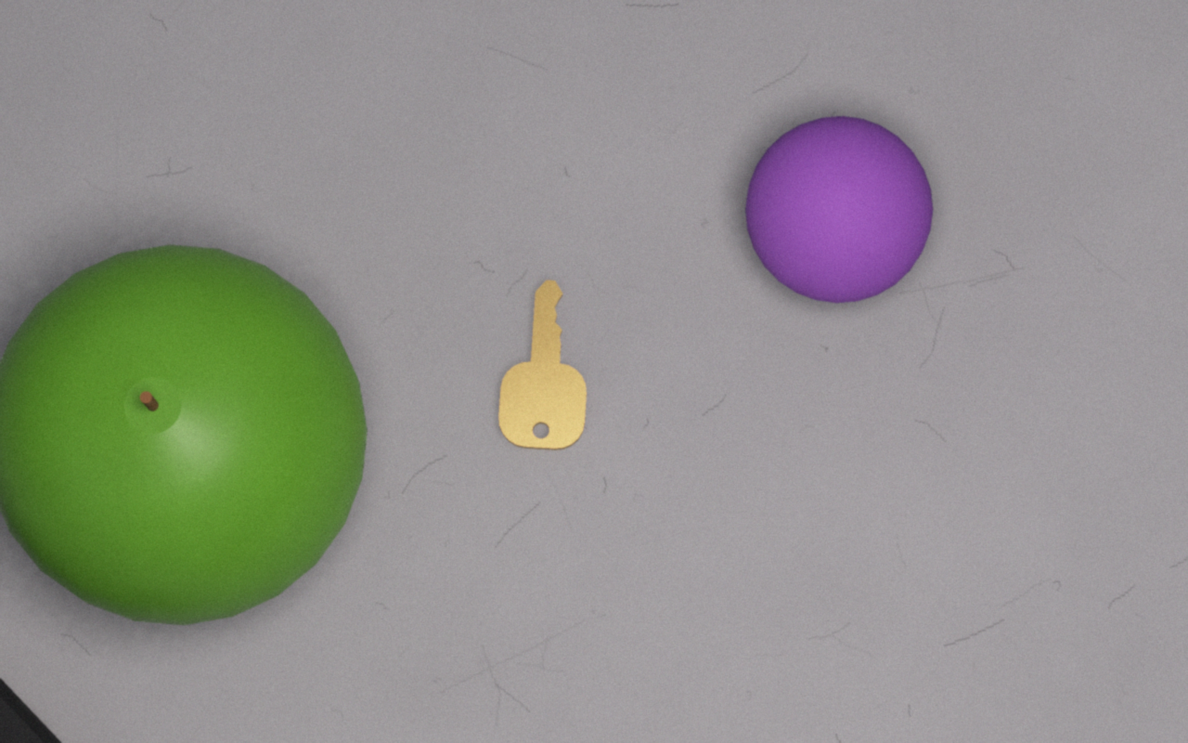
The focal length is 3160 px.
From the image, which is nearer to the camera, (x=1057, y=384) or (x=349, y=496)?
(x=349, y=496)

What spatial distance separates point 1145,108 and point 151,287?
24.3cm

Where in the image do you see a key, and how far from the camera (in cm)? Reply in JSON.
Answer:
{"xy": [543, 385], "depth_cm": 73.5}

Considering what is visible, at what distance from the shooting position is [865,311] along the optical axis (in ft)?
2.432

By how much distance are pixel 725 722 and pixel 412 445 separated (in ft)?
0.317

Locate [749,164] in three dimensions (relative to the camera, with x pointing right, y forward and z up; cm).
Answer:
(3.7, 74.8, 4.9)

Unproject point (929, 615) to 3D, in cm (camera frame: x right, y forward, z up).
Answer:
(7.7, 72.9, -5.6)

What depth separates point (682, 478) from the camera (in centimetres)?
73.4

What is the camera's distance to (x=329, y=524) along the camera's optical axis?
685 millimetres

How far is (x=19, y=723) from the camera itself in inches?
27.97

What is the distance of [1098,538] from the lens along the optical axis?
73.2 cm

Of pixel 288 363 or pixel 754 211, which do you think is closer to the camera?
pixel 288 363

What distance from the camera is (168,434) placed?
2.160ft

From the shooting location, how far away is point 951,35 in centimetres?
75.3

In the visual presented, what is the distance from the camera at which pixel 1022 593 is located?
0.730 meters

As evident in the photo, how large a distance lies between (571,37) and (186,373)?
146 mm

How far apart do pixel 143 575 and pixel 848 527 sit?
167 millimetres
